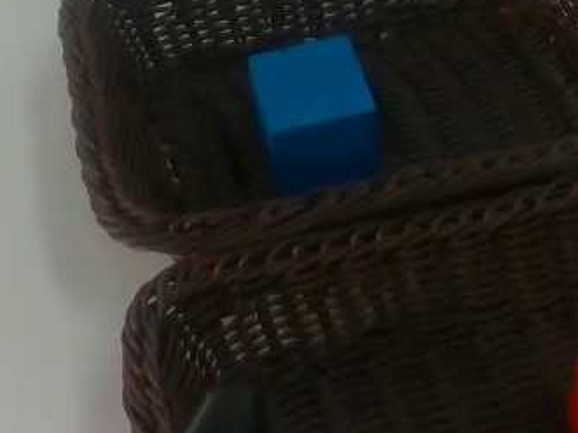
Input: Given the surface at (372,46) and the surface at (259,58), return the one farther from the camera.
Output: The surface at (372,46).
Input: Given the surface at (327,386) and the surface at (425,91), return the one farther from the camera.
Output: The surface at (425,91).
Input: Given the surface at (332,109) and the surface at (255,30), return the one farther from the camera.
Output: The surface at (255,30).
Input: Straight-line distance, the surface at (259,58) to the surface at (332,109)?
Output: ~4.6 centimetres.
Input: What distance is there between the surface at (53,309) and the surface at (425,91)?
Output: ~21.6 centimetres.
